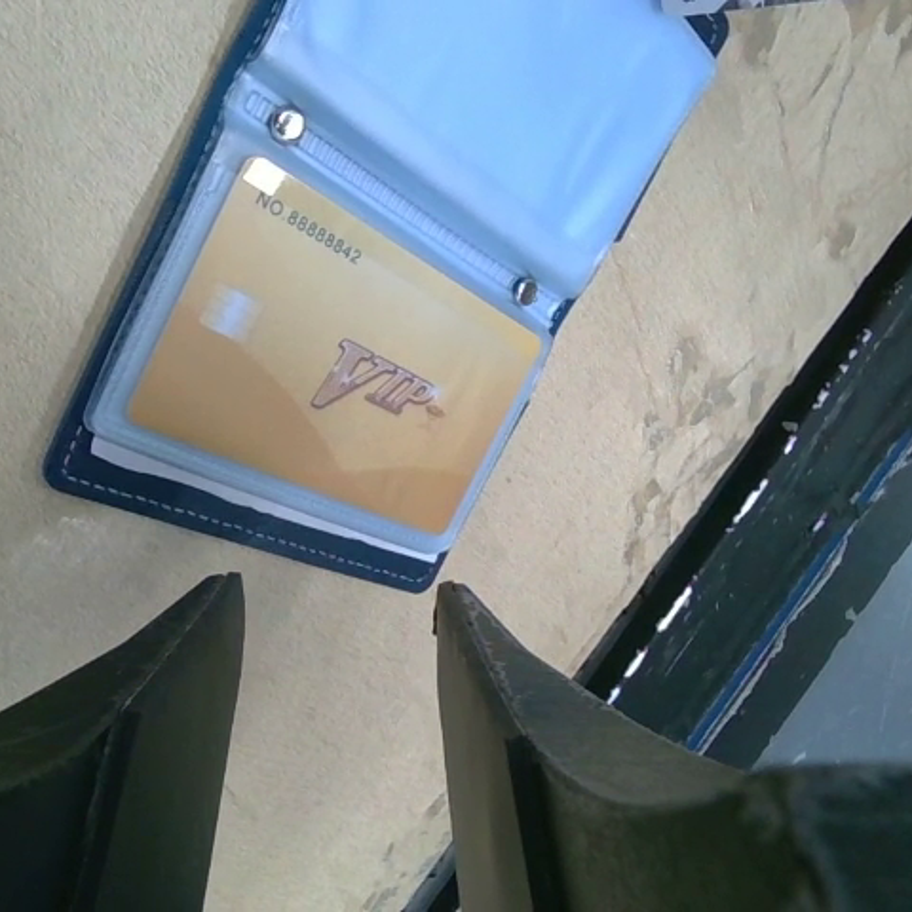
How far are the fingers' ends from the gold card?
4.8 centimetres
